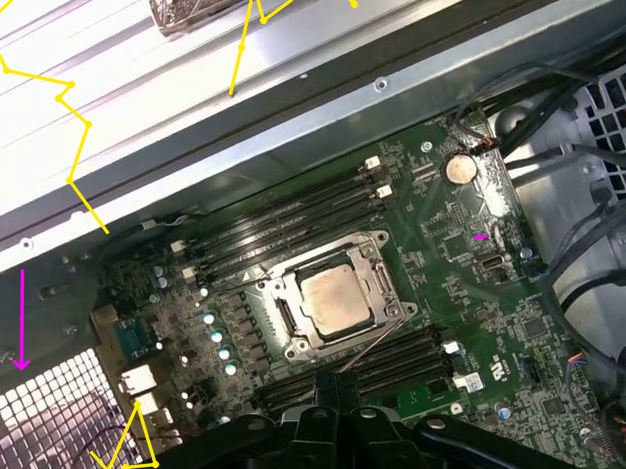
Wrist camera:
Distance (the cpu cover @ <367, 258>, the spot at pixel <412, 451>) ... 7.2 inches.
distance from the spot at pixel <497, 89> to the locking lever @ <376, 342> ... 7.7 inches.
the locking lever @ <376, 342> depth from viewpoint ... 11.0 inches.
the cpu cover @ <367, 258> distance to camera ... 10.7 inches.
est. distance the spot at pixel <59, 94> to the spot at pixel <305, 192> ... 8.8 inches.
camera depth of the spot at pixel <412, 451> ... 3.6 inches.
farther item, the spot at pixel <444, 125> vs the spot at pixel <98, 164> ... The spot at pixel <98, 164>.
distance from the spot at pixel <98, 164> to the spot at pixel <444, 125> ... 10.7 inches.
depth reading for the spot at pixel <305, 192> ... 10.9 inches.
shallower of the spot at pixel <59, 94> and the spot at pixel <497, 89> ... The spot at pixel <497, 89>.
